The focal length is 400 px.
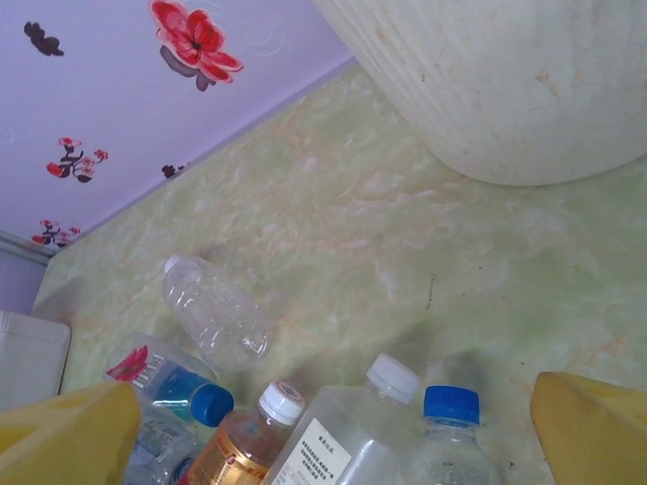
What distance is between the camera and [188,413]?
342 millimetres

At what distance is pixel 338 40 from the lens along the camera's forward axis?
471 millimetres

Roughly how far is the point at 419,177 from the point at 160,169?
46.8cm

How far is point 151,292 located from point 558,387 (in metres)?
0.504

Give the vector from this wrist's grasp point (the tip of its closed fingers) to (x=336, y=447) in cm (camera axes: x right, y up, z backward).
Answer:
(0.4, -7.6, -12.3)

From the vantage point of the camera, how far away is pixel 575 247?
0.796 feet

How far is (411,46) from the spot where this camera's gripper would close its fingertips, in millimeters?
166

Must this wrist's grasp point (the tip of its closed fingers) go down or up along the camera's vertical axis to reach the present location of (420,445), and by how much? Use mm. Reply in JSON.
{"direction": "down", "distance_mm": 84}

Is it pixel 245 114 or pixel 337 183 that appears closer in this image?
pixel 337 183

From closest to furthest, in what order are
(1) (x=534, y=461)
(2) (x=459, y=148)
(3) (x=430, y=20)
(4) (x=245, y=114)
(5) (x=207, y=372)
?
(3) (x=430, y=20) → (1) (x=534, y=461) → (2) (x=459, y=148) → (5) (x=207, y=372) → (4) (x=245, y=114)

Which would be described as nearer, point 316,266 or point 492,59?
point 492,59

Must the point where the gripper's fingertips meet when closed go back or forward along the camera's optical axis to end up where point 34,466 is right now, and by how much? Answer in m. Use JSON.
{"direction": "back", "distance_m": 0.029}

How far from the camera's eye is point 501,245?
0.886 feet

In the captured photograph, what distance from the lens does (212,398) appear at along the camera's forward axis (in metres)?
0.311

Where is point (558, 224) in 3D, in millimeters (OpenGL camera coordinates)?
(151, 12, -254)

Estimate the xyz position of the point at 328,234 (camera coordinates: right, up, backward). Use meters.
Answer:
(0.002, 0.008, -0.368)

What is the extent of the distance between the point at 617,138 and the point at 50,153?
0.708 meters

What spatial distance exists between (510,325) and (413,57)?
0.169 meters

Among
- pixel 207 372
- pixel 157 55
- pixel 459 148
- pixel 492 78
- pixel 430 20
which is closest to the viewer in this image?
pixel 430 20

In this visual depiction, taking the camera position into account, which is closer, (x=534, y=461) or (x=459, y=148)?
(x=534, y=461)

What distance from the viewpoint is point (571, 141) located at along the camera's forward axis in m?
0.225

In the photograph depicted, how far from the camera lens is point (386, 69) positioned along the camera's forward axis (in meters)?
0.220

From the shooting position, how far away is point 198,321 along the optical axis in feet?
1.068

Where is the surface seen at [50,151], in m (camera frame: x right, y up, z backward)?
(-0.424, 0.141, -0.598)

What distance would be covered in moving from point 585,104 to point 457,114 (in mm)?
63

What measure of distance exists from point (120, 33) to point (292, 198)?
28.7cm

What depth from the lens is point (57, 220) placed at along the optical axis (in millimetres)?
740
